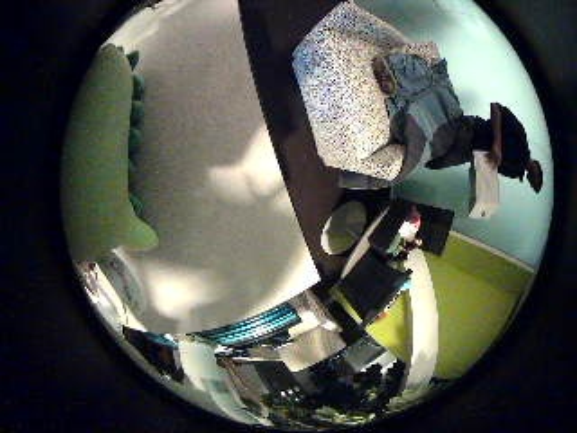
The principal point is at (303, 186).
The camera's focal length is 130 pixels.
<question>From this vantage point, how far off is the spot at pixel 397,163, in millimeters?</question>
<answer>Its depth is about 524 millimeters.</answer>
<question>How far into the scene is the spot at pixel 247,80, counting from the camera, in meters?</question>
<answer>It's roughly 0.082 meters from the lens.</answer>
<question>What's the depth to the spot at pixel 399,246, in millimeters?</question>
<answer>It's 626 millimeters away.</answer>
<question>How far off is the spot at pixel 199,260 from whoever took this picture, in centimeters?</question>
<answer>About 9.2 centimeters.</answer>
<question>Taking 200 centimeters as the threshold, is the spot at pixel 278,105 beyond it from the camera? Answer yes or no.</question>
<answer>no</answer>
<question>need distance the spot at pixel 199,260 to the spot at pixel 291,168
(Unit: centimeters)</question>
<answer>The distance is about 85.1 centimeters.</answer>
